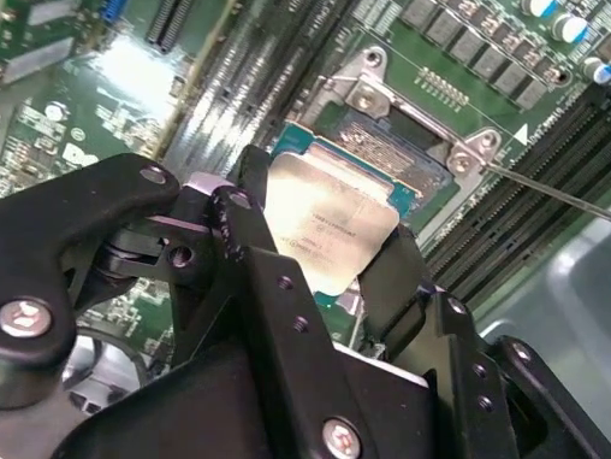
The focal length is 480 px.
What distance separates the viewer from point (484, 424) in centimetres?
8.0

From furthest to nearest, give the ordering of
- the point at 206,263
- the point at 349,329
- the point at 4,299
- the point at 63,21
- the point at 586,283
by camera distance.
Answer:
the point at 349,329 > the point at 586,283 > the point at 63,21 > the point at 206,263 > the point at 4,299

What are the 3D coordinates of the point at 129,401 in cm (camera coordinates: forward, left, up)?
(6.1, 2.3, -2.2)

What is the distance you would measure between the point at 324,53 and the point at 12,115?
126 mm

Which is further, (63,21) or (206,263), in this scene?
(63,21)

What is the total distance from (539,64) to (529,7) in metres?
0.023

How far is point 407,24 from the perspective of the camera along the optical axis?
16.9 centimetres

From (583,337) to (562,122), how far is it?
8.4cm

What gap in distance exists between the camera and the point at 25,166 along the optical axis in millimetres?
199

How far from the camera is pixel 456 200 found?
0.666ft

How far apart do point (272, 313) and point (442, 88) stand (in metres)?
0.135

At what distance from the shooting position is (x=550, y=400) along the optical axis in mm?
100

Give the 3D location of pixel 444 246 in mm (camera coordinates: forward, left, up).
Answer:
(215, -62, -8)

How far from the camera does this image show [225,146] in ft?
0.629

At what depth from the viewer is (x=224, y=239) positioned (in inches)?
3.89

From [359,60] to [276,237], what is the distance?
0.075m

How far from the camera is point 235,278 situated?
0.089 metres

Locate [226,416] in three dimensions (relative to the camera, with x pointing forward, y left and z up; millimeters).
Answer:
(64, 11, -25)

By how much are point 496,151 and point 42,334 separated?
17.8 cm

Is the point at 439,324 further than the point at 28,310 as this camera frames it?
Yes

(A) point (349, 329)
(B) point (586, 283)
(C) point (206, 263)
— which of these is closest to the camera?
(C) point (206, 263)

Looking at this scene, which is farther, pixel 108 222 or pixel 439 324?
pixel 439 324

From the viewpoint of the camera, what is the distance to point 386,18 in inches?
6.61
